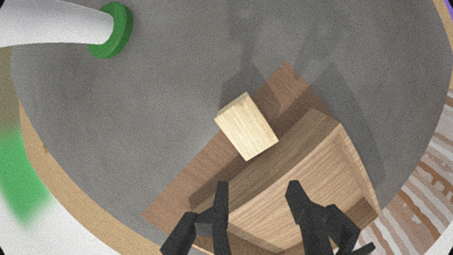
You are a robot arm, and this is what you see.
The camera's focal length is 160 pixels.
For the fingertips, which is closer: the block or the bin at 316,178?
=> The block is nearer.
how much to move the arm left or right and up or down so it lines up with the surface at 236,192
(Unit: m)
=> Move 0.012 meters left and 0.062 meters down.
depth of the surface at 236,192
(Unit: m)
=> Depth: 0.193 meters.
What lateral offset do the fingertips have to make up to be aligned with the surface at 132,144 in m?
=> 0.176 meters left, roughly.
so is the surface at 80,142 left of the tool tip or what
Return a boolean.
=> true
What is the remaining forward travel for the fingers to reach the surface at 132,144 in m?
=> The surface at 132,144 is 0.113 meters ahead.
